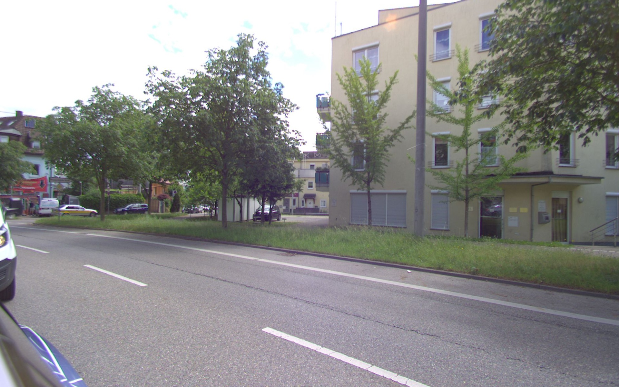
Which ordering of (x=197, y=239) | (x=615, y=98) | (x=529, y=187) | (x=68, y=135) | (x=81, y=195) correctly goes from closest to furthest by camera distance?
(x=615, y=98) → (x=197, y=239) → (x=529, y=187) → (x=68, y=135) → (x=81, y=195)

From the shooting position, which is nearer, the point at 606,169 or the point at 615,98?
the point at 615,98

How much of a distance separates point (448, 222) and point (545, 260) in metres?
10.2

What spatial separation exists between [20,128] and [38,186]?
8.00 meters

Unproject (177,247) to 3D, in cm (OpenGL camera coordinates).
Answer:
(-436, -185, -1103)

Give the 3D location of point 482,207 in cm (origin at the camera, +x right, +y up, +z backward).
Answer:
(903, -75, -1630)

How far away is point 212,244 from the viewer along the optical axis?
12320 millimetres

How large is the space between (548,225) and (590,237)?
2388 mm

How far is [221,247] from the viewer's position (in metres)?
11.3

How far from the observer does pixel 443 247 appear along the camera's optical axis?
9.08m

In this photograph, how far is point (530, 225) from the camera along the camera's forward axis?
1509cm

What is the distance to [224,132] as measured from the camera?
13832 millimetres

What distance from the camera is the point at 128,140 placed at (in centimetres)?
2178

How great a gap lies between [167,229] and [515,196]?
17.0m

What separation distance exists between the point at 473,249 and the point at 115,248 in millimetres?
11077

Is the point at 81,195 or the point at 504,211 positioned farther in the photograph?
the point at 81,195

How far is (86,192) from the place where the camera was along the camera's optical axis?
40240 millimetres

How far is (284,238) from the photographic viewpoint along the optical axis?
39.2 feet

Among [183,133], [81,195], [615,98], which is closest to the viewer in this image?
[615,98]

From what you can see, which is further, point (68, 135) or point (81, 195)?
point (81, 195)

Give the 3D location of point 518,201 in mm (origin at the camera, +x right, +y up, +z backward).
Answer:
(10205, -401, -15369)

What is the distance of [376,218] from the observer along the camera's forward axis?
63.4ft

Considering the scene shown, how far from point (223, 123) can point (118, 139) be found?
12452 mm
